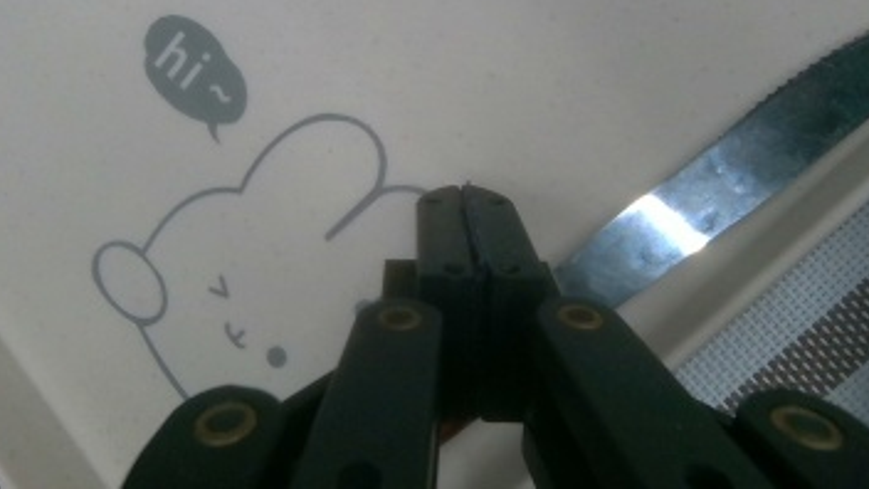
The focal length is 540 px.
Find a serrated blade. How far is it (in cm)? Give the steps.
Location: (754, 149)
Edges: (732, 127), (781, 189)
Apparent span = sqrt((781 - 732)^2 + (189 - 127)^2) = 79 px
Real span ≈ 1.5 cm
Distance from the camera = focal length * real span / apparent span = 540 * 1.5 / 79 = 10.3 cm
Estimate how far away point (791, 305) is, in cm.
10.5
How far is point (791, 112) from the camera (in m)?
0.106
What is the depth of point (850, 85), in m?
0.105
